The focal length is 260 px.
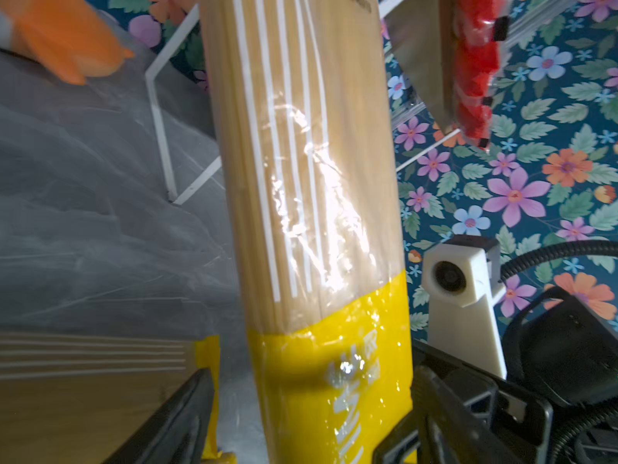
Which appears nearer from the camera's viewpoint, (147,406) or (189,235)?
(147,406)

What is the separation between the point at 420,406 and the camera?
86 millimetres

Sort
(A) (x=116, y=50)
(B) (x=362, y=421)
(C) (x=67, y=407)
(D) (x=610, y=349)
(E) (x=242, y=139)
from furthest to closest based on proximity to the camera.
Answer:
(A) (x=116, y=50)
(D) (x=610, y=349)
(C) (x=67, y=407)
(B) (x=362, y=421)
(E) (x=242, y=139)

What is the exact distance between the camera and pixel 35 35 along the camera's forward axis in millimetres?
214

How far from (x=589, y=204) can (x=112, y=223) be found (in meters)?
0.892

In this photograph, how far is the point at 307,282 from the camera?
8.5 centimetres

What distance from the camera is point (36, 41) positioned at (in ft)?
0.703

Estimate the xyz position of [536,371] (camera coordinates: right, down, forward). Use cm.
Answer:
(17.5, 10.0, 19.2)

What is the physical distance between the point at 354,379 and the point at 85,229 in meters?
0.245

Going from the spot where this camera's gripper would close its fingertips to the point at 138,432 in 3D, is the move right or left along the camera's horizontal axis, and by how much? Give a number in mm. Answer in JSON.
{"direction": "left", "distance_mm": 44}

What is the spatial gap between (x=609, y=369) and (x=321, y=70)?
10.21 inches

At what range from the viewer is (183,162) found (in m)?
0.361

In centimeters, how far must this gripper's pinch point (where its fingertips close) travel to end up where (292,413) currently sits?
1.1

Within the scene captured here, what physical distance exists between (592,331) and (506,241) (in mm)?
562

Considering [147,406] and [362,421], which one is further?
[147,406]

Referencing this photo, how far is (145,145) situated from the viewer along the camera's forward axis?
318 millimetres

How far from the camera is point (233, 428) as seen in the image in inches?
9.74

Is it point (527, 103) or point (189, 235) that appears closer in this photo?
point (189, 235)

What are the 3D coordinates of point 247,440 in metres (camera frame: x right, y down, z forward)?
(-0.060, 0.191, 0.252)

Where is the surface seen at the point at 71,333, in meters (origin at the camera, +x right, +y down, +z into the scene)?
(-0.166, 0.067, 0.184)

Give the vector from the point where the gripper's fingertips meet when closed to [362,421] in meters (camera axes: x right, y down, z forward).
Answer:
(0.021, 0.021, 0.012)

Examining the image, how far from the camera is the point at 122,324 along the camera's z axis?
0.212m

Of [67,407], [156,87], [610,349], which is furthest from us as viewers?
[156,87]

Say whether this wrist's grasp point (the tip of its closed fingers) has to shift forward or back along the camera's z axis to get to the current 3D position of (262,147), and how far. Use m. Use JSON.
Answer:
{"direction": "back", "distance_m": 0.017}

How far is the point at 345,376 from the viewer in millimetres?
96

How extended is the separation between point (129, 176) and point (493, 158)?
812 millimetres

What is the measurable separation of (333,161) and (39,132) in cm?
28.0
